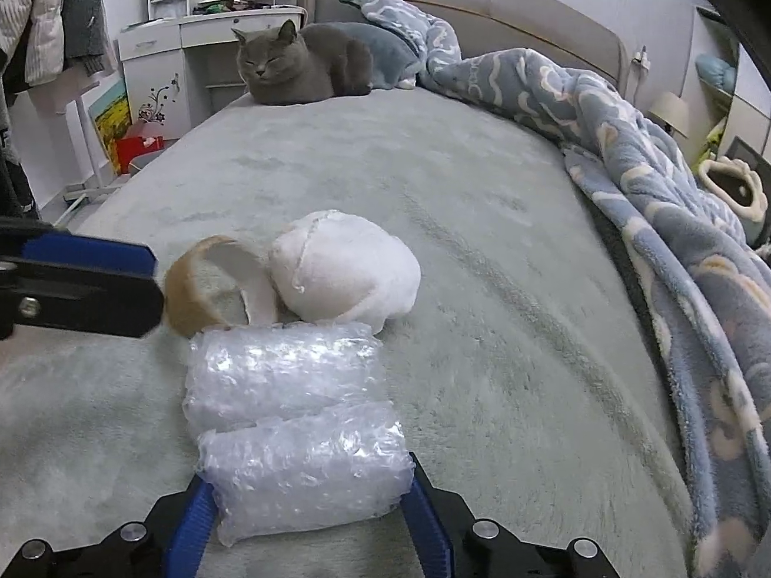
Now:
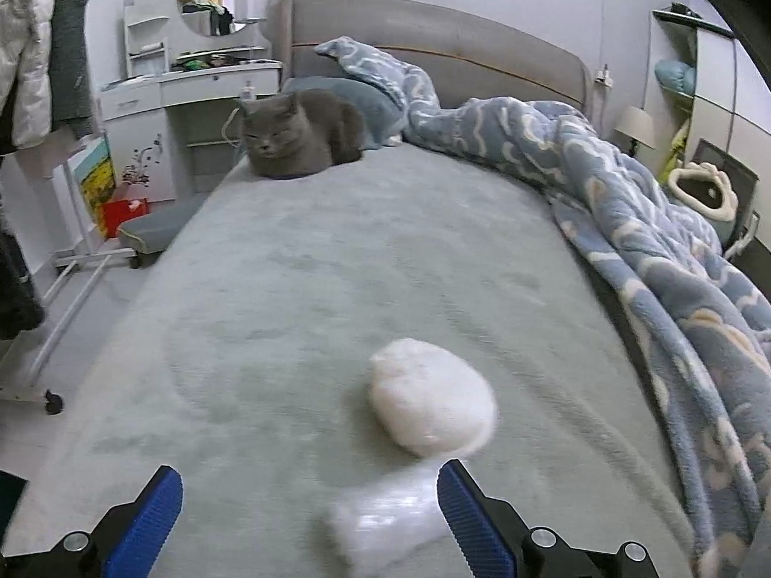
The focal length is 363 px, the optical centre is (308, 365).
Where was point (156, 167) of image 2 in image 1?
[173, 106]
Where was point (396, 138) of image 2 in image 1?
[410, 81]
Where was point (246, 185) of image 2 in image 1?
[240, 109]
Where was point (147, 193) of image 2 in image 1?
[162, 131]
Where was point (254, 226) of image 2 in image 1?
[231, 138]
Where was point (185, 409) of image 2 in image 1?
hidden
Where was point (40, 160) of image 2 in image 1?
[52, 96]
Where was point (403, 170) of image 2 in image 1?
[406, 105]
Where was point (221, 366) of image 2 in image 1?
[151, 243]
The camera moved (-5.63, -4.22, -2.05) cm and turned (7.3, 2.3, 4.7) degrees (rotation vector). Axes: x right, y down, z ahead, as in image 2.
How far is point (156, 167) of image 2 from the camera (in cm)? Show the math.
Same point in image 1: (173, 106)
Lens distortion: too large to triangulate
Depth ~ 130.7 cm
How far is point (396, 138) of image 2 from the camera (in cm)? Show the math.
Same point in image 1: (410, 81)
Lens distortion: too large to triangulate
Depth ~ 75.5 cm
